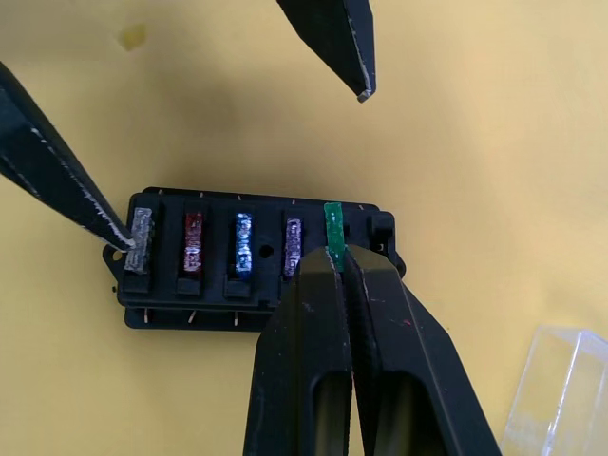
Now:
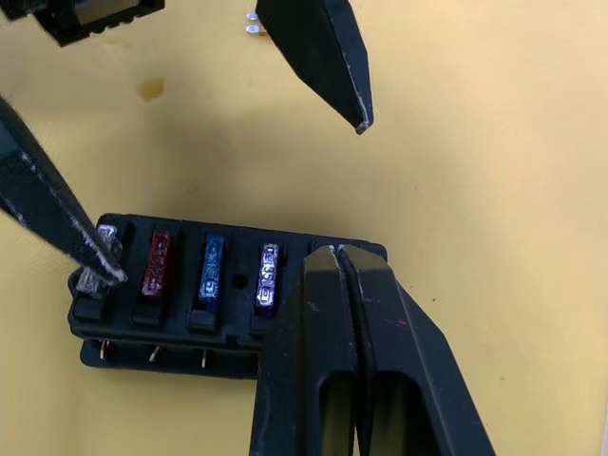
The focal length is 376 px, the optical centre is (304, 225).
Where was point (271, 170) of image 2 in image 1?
[265, 132]
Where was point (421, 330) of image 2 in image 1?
on the gripper
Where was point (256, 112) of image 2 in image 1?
[251, 70]
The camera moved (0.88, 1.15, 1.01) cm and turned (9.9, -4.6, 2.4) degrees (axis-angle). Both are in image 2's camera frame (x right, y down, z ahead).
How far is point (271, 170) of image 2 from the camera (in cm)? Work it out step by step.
Match in image 1: (265, 132)
Lens distortion: small
With the camera's turn undone = (265, 132) rotated by (-9.9, 4.6, -2.4) degrees = (294, 200)
Shift in y = 200 - 170 = 30 px
Pixels from centre = 200 - 225 = -25 px
Depth = (focal length * move down - pixels from centre * move ahead) / shift = (376 * 1.15 - (-25) * 1.01) / 30 = (432.4 - (-25.25)) / 30 = 457.65 / 30 = 15.3 cm
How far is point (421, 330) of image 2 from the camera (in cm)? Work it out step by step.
Match in image 1: it moves with the camera, so can't triangulate
Depth: about 6.5 cm
